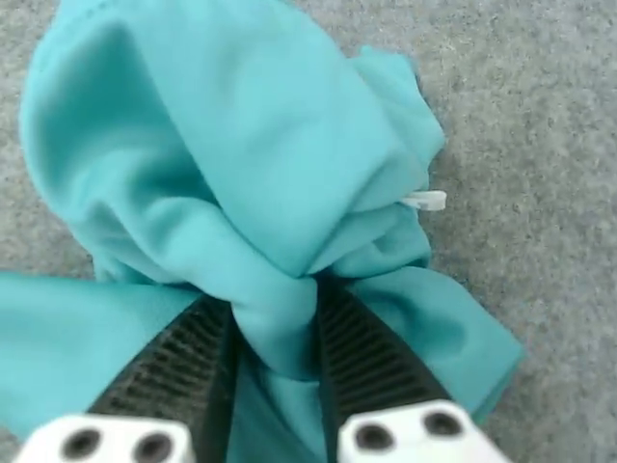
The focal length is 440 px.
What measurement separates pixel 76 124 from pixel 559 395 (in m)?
0.165

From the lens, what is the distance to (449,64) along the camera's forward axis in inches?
7.09

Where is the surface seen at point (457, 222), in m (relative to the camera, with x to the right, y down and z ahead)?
(0.056, -0.001, 0.159)

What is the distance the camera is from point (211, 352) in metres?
0.098

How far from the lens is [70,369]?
119mm

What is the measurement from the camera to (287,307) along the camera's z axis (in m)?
0.109

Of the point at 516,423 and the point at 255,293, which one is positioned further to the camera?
the point at 516,423

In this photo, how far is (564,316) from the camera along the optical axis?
0.150 meters

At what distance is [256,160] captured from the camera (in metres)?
0.109

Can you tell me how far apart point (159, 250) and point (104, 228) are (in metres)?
0.020

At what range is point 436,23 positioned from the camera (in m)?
0.186

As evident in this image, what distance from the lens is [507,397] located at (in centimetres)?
14.2

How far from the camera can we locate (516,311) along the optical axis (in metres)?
0.150

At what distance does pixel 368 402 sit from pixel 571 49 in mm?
177

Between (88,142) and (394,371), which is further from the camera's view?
(88,142)

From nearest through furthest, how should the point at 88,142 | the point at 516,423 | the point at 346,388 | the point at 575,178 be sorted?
the point at 346,388
the point at 88,142
the point at 516,423
the point at 575,178

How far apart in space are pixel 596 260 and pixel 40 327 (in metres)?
0.181

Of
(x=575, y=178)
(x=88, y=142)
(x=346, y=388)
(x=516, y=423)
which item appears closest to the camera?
(x=346, y=388)

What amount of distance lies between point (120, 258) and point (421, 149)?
0.101m

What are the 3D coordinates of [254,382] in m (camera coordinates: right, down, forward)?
(-0.013, 0.044, 0.123)

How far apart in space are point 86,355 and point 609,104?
20.9 centimetres

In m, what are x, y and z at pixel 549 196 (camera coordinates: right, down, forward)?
(0.091, -0.011, 0.163)

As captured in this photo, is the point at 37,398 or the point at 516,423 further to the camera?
the point at 516,423
